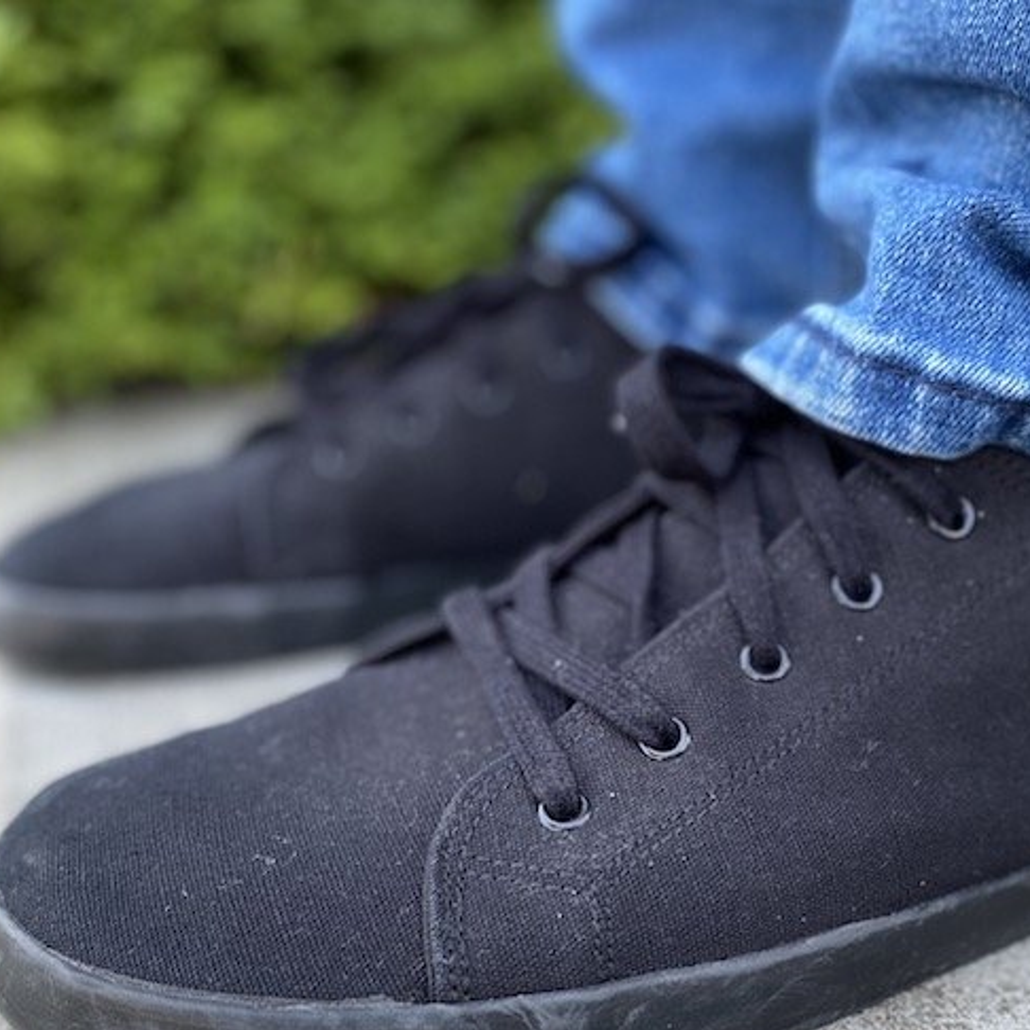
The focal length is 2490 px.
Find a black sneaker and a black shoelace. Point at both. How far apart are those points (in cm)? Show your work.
Black sneaker: at (704, 780), depth ≈ 46.3 cm
Black shoelace: at (679, 473), depth ≈ 49.5 cm
Gap across the image ≈ 6.1 cm
Depth gap = 49.5 − 46.3 = 3.2 cm
Straight-line distance = √(gap across the image² + depth gap²) = √(6.1² + 3.2²) = 6.9 cm
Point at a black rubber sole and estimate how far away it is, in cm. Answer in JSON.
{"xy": [617, 1014], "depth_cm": 45.5}
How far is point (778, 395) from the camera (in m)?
0.486
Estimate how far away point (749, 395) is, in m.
0.496
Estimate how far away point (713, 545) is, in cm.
48.9
